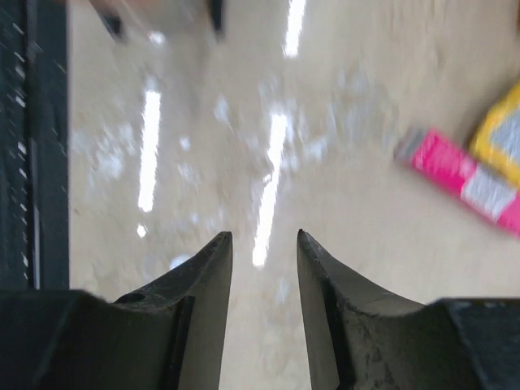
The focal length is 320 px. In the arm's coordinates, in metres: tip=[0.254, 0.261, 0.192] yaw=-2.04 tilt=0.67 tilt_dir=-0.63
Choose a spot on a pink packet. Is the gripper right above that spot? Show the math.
Pink packet: at (463, 183)
Where the gripper would land: (243, 179)
Offset right in the picture ≈ 0.216 m
Offset up in the picture ≈ -0.002 m
Picture right, in the arm's axes = (cos(yaw), sin(yaw)) = (cos(-2.04), sin(-2.04)) = (-0.452, -0.892)
Picture up, in the arm's axes = (-sin(yaw), cos(yaw)) = (0.892, -0.452)
Move = offset right × picture right + offset up × picture up = 0.216 × (-0.452, -0.892) + (-0.002) × (0.892, -0.452) = (-0.099, -0.192) m
Goal = tip + move = (0.254, 0.261) + (-0.099, -0.192) = (0.155, 0.069) m
Length of the move = √((-0.099)² + (-0.192)²) = 0.216 m
Lined up (within 0.02 m)? 0.216 ≥ 0.02, so no
